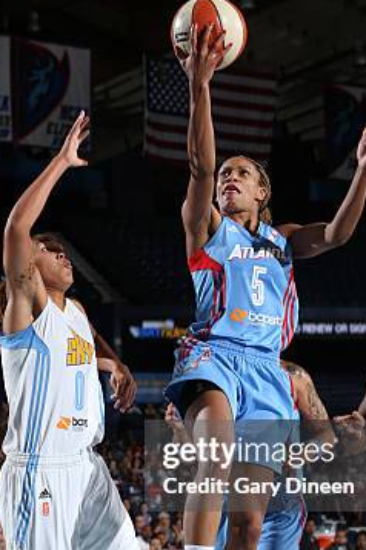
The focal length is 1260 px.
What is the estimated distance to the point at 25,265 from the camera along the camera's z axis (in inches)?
214

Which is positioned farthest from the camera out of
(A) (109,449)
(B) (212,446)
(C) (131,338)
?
(C) (131,338)

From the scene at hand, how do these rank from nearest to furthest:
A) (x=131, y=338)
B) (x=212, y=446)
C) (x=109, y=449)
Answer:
(x=212, y=446) → (x=109, y=449) → (x=131, y=338)

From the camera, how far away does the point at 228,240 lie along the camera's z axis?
5.48 metres

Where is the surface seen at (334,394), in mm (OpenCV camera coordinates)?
(3855, 3033, 31806)

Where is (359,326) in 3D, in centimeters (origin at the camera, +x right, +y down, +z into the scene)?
(431, 126, 3061)

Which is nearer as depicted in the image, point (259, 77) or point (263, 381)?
point (263, 381)

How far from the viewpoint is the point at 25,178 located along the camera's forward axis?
29965 mm

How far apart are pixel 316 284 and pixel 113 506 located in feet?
89.0

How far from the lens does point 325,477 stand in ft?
68.0

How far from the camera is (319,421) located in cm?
676

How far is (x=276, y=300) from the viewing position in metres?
5.55

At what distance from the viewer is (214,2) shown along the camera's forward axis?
5548 millimetres

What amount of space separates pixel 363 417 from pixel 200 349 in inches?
41.3

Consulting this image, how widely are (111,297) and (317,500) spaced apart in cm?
1235

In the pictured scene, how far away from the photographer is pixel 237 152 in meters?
24.3

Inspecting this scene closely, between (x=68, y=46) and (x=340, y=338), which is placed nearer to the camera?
(x=68, y=46)

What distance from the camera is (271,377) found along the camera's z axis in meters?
5.46

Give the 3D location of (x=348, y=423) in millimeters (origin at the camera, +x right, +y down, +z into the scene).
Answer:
(790, 709, 5964)

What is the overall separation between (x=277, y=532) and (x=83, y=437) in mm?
1243

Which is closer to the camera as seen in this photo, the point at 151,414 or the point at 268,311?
the point at 268,311

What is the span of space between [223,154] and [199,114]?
20.6m

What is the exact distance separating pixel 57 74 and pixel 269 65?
8.99 metres
